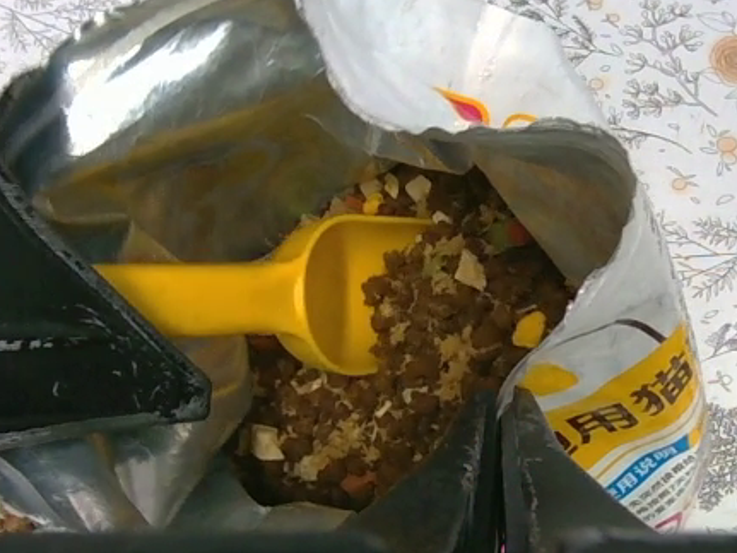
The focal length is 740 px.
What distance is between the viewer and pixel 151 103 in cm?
21.9

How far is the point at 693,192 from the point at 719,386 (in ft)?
0.404

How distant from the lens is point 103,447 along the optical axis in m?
0.211

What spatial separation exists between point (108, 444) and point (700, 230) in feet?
1.151

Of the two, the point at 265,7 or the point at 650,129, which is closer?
the point at 265,7

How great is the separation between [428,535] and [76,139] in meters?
0.178

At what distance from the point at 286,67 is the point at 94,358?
92 millimetres

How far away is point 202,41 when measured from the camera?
213 millimetres

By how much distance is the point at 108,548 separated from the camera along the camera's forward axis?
0.037 metres

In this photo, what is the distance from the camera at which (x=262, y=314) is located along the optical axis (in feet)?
0.745

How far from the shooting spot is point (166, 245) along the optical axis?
25.1 centimetres

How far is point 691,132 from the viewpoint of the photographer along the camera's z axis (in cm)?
44.9

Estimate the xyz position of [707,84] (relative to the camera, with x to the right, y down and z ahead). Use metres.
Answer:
(0.221, -0.127, 0.459)

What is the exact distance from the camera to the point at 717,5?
1.572 ft

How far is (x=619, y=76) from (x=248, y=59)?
33.6 centimetres

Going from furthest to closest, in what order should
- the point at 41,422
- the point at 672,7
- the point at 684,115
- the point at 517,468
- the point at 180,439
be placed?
the point at 672,7 → the point at 684,115 → the point at 180,439 → the point at 41,422 → the point at 517,468

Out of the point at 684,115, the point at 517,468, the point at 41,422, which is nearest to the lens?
the point at 517,468

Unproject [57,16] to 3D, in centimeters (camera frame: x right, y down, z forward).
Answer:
(-22.1, -18.8, 59.3)

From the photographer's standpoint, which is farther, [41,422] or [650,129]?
[650,129]

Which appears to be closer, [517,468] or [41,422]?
[517,468]

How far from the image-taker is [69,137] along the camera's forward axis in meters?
0.220

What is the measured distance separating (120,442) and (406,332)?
89mm

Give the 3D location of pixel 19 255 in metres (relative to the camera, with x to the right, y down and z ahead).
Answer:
(-0.079, -0.004, 0.188)
